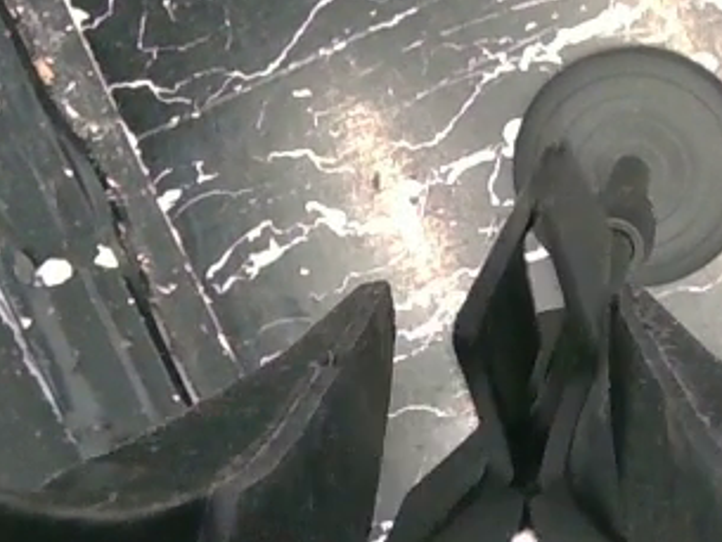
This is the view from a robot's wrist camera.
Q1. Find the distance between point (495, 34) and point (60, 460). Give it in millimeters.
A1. 315 mm

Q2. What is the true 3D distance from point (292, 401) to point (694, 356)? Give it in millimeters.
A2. 46 mm

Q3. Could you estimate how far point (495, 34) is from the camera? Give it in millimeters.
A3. 422 mm

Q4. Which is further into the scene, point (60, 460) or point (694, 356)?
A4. point (60, 460)

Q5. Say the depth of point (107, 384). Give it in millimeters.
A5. 509 mm

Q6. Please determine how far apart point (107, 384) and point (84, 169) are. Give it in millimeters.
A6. 111 mm

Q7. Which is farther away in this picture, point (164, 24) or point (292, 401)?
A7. point (164, 24)

